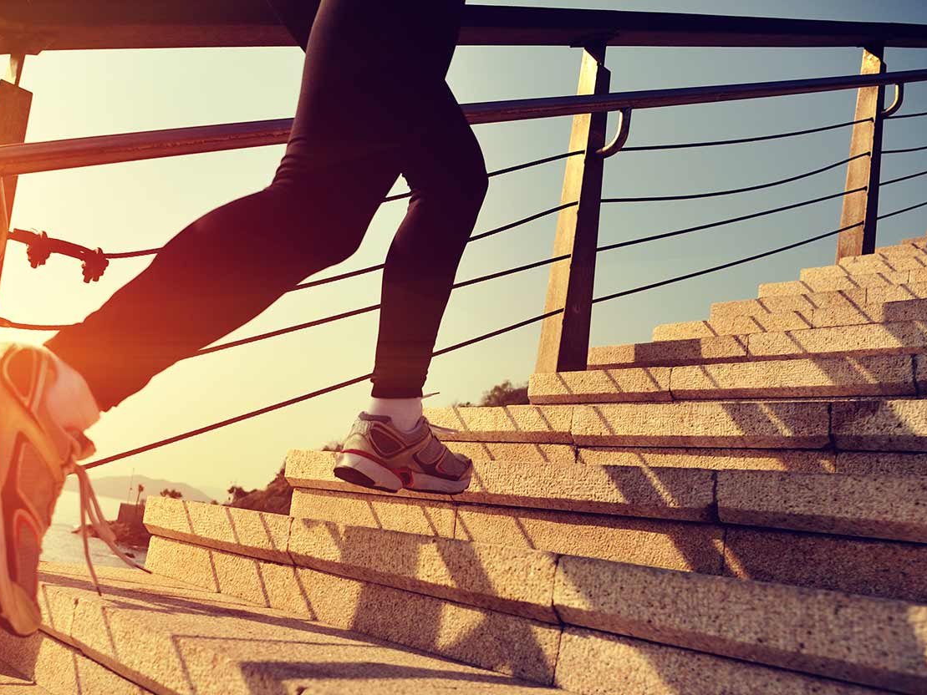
Could you estimate how far the running shoe at (7, 466) is from the camera, in cm? Answer in JSON. Answer: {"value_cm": 85.5}
Where along the depth axis is the shoelace at (94, 522), counting from the camera, in cm? Answer in JSON. Answer: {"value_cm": 98.0}
From where this photo was taken, how far away is the stone block at (548, 487), in cm? Answer in JSON. Answer: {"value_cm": 139.4}
Depth estimate for the surface at (738, 436), please. Use cm. Answer in JSON. Answer: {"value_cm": 154.4}
